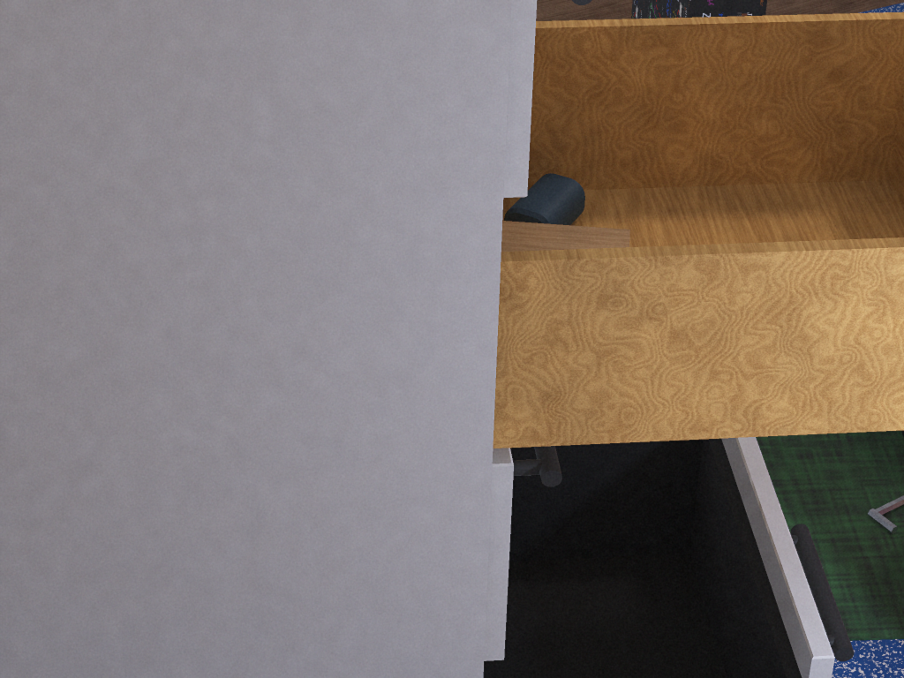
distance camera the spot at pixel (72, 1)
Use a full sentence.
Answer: In this image, the depth of the spot at pixel (72, 1) is roughly 79.4 cm.
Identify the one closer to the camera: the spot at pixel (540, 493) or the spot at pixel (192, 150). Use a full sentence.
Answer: Of the spot at pixel (540, 493) and the spot at pixel (192, 150), the lower depth value goes to the spot at pixel (192, 150).
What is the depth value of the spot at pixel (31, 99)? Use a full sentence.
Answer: The photo places the spot at pixel (31, 99) at a depth of 81.6 cm.
